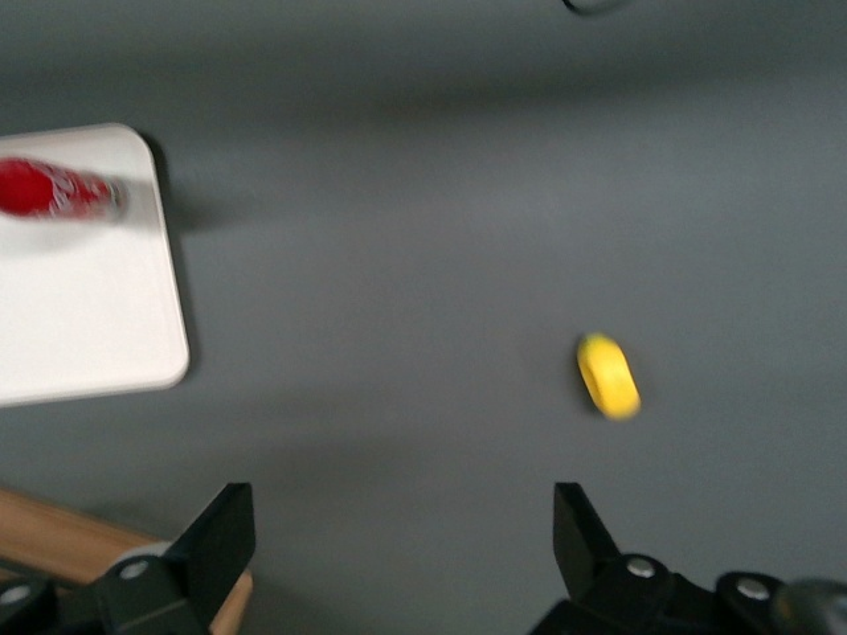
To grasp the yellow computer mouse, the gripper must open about 46 millimeters.
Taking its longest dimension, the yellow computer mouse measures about 93 millimeters.
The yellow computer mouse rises 55 millimeters from the table.
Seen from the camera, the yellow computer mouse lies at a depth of 504 millimeters.
